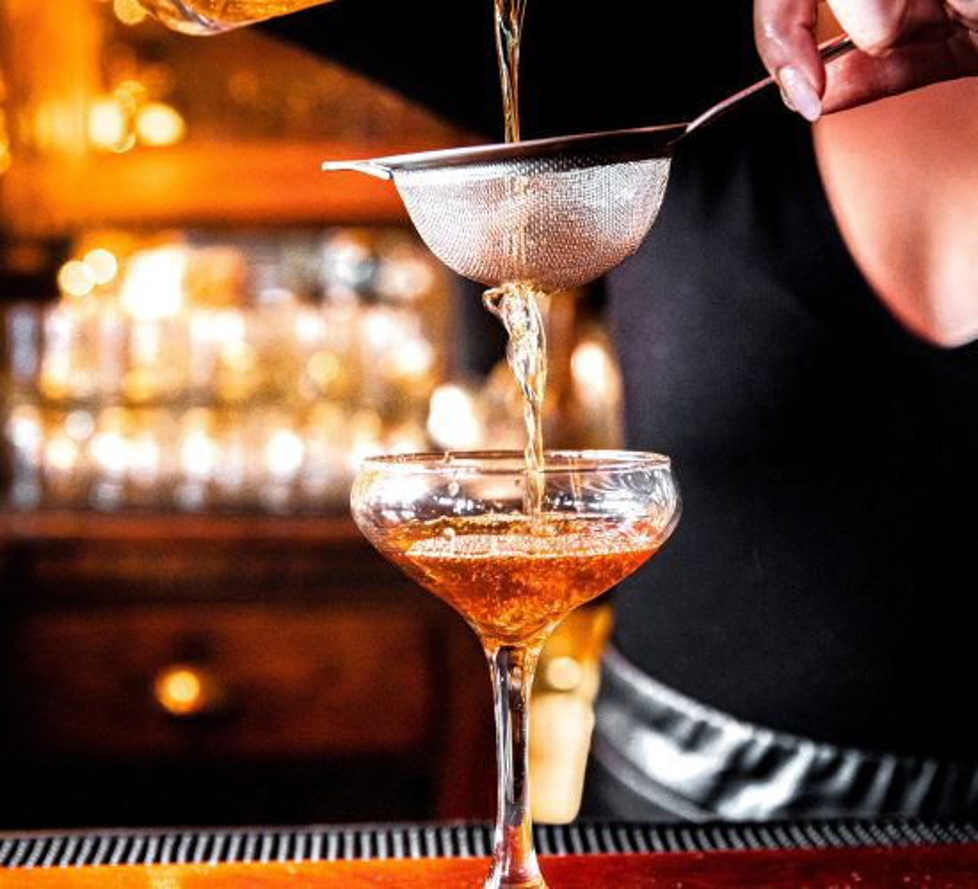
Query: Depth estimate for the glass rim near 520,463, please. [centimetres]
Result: 65.6 centimetres
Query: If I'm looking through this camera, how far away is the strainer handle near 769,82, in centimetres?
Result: 64.0 centimetres
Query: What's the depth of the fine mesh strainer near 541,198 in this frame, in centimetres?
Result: 68.5 centimetres
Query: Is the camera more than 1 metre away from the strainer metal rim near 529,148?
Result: nope
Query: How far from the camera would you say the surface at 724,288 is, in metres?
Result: 0.842 metres
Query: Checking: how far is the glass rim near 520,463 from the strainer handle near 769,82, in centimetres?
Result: 12.7 centimetres
